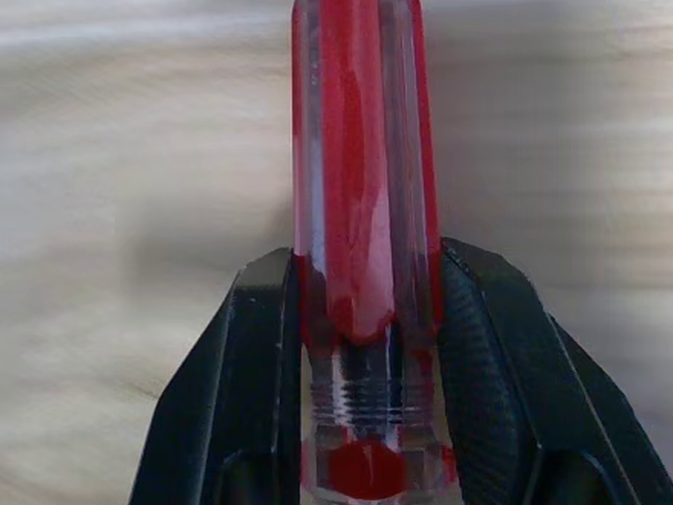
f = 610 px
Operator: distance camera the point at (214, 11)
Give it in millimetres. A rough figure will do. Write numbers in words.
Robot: One hundred twenty-five millimetres
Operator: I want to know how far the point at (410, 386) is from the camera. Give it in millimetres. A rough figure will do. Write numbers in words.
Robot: Eighty-seven millimetres
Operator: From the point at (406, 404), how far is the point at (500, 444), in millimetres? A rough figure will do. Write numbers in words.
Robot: Twenty millimetres
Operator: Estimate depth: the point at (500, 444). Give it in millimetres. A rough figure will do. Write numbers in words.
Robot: Sixty-nine millimetres
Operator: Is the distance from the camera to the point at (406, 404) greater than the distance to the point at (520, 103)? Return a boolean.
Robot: False
